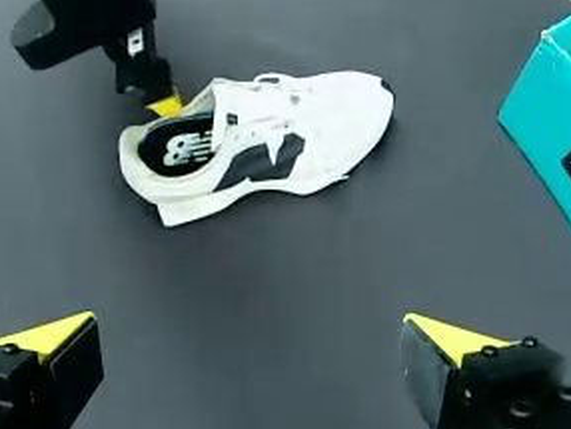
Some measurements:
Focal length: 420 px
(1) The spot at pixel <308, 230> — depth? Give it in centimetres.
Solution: 43.6 cm
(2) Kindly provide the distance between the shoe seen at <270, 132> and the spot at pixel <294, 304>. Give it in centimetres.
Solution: 17.1 cm
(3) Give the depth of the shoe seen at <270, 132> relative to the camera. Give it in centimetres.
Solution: 38.6 cm
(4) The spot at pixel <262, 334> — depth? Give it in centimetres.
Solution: 40.9 cm
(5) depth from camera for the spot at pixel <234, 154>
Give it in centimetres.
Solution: 37.7 cm
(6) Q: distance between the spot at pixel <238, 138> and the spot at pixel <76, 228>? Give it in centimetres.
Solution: 24.4 cm
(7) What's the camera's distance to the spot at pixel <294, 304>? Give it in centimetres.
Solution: 41.5 cm
